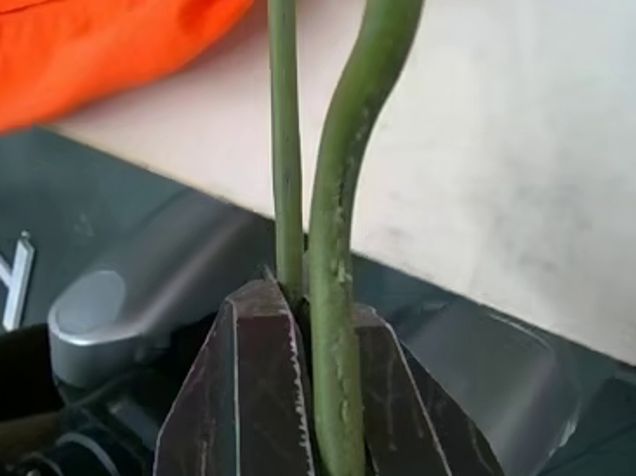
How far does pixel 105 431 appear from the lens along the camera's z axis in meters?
0.33

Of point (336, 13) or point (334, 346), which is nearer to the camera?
point (334, 346)

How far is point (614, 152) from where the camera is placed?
14.9cm

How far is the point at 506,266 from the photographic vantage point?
0.531 ft

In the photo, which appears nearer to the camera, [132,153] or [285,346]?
[285,346]

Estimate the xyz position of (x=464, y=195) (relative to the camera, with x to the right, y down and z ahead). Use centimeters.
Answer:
(3.4, -1.0, 16.8)

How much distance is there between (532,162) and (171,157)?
0.376 feet

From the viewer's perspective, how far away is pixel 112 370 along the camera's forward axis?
15.73 inches

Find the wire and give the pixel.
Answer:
(350, 197)

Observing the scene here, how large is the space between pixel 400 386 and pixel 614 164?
0.10 metres

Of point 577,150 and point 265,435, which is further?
point 577,150

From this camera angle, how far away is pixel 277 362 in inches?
2.70

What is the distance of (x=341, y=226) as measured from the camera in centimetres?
6.8

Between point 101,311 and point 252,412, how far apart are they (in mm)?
376

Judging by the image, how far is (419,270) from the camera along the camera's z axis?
174 mm

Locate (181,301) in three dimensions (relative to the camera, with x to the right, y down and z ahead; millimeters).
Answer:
(-86, 40, 428)

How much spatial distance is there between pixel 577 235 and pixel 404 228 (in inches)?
1.62

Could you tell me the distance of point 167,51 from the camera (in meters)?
0.20
